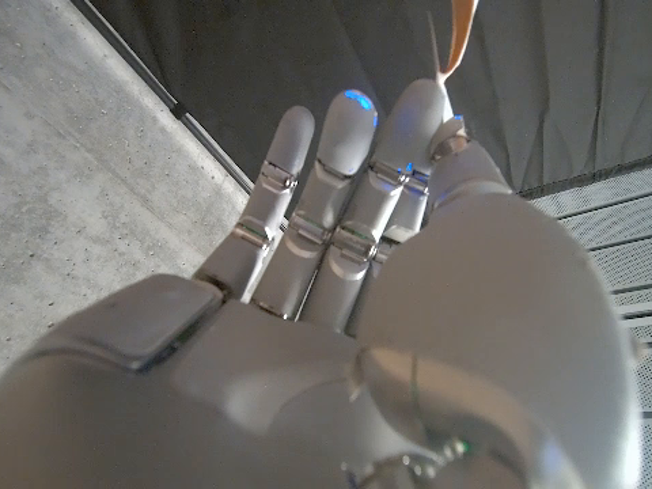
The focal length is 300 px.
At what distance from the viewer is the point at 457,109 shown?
604 millimetres

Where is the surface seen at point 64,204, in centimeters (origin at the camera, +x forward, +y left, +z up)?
(48.8, 40.4, 5.7)

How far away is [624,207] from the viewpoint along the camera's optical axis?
43.01 inches

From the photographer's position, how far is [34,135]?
0.479 m

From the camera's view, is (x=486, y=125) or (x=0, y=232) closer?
(x=0, y=232)

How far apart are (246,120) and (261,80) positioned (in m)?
0.093

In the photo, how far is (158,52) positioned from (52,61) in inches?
6.49

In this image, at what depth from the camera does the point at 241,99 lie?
0.657 metres

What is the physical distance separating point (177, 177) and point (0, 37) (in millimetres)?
297

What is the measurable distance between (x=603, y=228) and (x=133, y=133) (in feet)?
5.026

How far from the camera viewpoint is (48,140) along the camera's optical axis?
49.3 centimetres

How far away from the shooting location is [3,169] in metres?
0.438

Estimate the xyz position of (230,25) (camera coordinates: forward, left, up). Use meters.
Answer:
(0.563, 0.170, 0.364)

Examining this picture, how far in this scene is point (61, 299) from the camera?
45.5 cm

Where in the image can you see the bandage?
(458,34)

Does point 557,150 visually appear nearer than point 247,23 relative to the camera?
No

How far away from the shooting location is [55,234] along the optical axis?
46.9 centimetres
